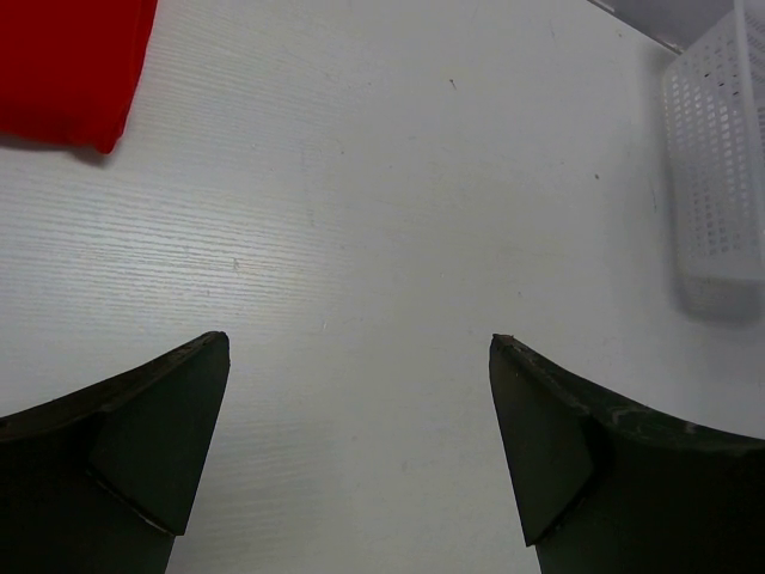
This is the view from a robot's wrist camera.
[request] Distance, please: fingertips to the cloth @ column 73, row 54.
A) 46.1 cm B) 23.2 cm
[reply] B) 23.2 cm
